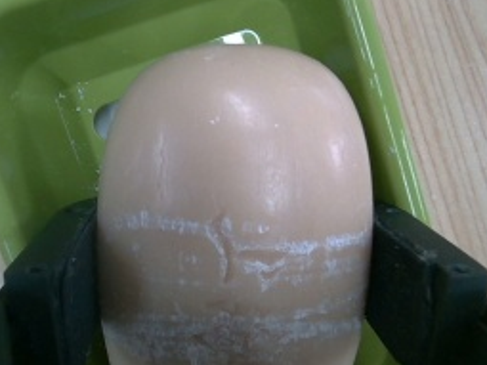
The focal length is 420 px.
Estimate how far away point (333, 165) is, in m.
0.074
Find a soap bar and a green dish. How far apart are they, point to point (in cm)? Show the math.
Soap bar: pixel (235, 209), depth ≈ 7.1 cm
Green dish: pixel (46, 48), depth ≈ 9.7 cm
Gap across the image ≈ 5.7 cm
Depth gap = 9.7 - 7.1 = 2.6 cm
Straight-line distance = √(gap across the image² + depth gap²) = √(5.7² + 2.6²) = 6.3 cm
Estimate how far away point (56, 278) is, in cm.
6.5
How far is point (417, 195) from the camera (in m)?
0.086
